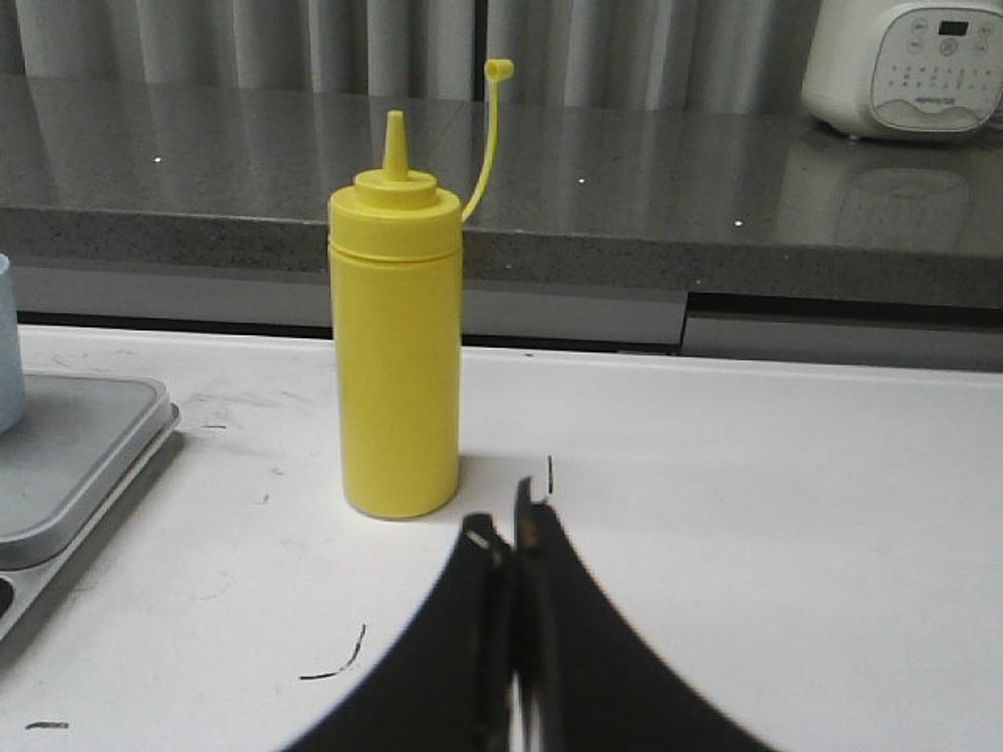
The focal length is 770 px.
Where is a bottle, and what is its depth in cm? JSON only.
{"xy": [395, 251], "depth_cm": 33.9}
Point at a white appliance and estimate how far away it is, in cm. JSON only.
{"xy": [900, 69], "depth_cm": 84.9}
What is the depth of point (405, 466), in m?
0.392
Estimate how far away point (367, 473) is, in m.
0.393
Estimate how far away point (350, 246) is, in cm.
34.0
